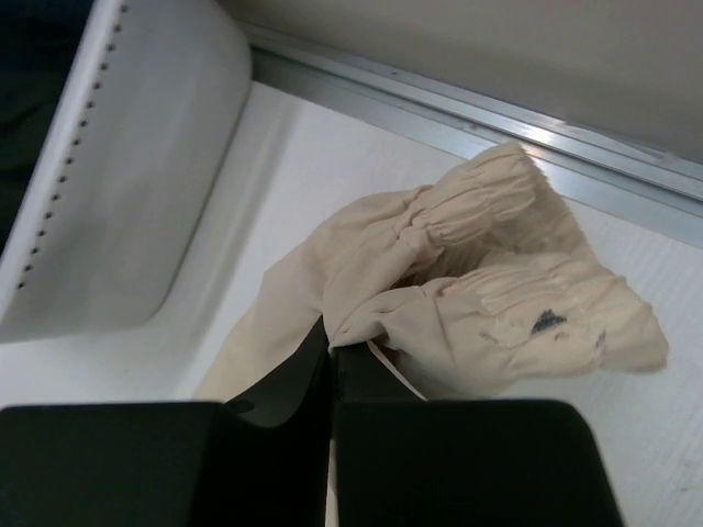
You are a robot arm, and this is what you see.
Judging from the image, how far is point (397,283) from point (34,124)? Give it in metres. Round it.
0.30 m.
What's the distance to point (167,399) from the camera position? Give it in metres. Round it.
0.37 m.
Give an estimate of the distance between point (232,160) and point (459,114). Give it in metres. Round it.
0.19 m.
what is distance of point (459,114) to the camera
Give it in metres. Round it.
0.31 m.
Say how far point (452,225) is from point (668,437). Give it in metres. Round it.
0.20 m.
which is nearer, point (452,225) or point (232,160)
Point (452,225).
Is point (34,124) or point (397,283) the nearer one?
Point (397,283).
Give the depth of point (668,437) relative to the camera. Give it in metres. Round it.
0.22 m.
